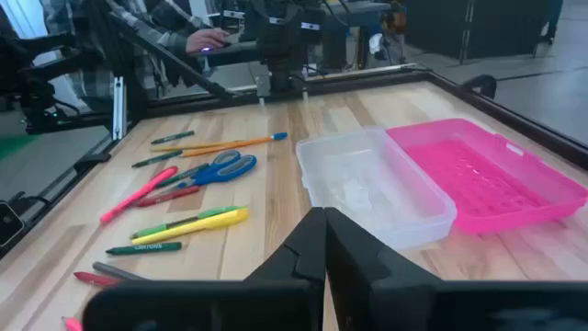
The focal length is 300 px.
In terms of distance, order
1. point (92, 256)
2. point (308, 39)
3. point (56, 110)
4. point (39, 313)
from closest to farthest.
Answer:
point (39, 313)
point (92, 256)
point (308, 39)
point (56, 110)

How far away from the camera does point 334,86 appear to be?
0.74 meters

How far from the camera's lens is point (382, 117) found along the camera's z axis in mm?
576

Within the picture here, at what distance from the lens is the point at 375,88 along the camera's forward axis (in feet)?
2.39

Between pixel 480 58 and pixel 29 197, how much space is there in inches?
183.79

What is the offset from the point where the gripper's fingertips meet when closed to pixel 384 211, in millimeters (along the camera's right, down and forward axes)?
(93, 31, 234)

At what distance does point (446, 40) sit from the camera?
406.4 cm

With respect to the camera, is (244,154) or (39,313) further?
(244,154)

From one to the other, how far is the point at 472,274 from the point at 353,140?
0.25m

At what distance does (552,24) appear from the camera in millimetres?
3773

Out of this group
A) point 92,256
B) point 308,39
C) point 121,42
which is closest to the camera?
point 92,256

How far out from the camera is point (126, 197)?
440mm

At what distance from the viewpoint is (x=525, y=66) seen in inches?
136.91

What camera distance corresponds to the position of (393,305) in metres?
0.05

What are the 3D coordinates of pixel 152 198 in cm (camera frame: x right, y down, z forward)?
(-20.2, 4.3, 42.3)

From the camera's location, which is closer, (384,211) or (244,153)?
(384,211)

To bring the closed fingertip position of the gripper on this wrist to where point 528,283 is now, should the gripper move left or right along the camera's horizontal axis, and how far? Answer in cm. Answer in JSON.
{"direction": "right", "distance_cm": 1.8}

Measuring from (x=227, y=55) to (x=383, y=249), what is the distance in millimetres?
1233

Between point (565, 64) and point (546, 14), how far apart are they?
0.73 metres

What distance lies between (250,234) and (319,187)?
4.53 inches

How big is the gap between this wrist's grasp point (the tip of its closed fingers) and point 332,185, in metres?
0.29

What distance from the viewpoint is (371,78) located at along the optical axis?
0.76 metres

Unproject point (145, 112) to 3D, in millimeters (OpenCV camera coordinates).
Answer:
(-373, -138, 744)

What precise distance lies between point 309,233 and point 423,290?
1.72 inches

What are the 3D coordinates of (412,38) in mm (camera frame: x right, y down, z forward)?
(1880, -2074, 4742)

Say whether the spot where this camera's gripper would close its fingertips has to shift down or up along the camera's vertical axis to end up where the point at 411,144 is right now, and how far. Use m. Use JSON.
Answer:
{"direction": "up", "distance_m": 0.054}
